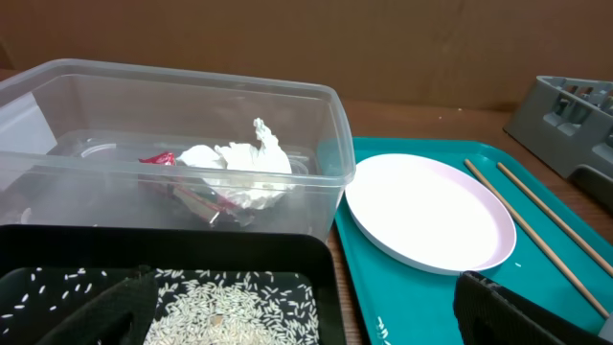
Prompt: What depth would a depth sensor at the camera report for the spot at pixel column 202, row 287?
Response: 254 mm

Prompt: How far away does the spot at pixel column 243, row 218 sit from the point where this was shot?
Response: 252 mm

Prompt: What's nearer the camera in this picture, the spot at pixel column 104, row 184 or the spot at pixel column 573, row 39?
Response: the spot at pixel column 104, row 184

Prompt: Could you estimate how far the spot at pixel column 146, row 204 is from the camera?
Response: 240 mm

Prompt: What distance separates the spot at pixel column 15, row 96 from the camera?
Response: 286 mm

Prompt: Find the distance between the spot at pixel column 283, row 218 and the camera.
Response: 254 mm

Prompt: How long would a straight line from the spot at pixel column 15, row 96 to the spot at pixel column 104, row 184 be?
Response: 159 mm

